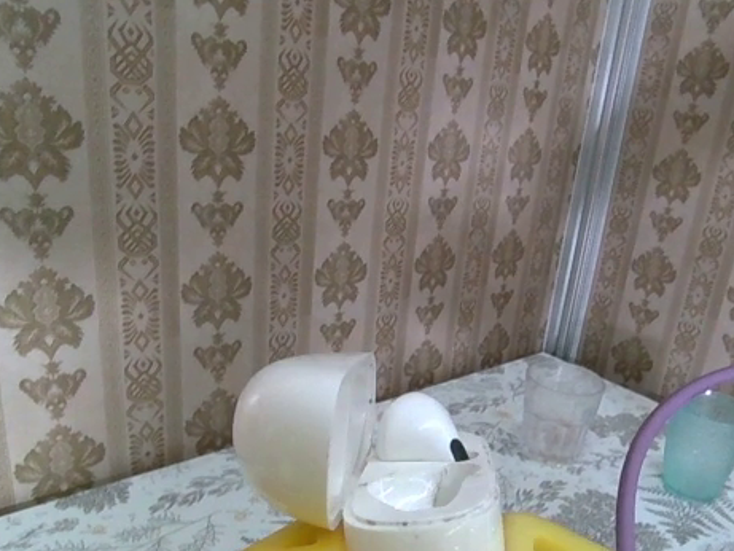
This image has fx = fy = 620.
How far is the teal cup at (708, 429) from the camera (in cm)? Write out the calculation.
True span ≈ 11.4 cm
Edges: (676, 494), (726, 395)
Span in the image = sqrt((726 - 676)^2 + (494 - 395)^2) = 111 px
Depth = focal length * true span / span in the image = 620 * 11.4 / 111 = 63.7 cm
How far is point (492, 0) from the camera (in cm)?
69.3
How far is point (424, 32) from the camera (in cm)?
64.4
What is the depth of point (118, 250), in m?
0.504
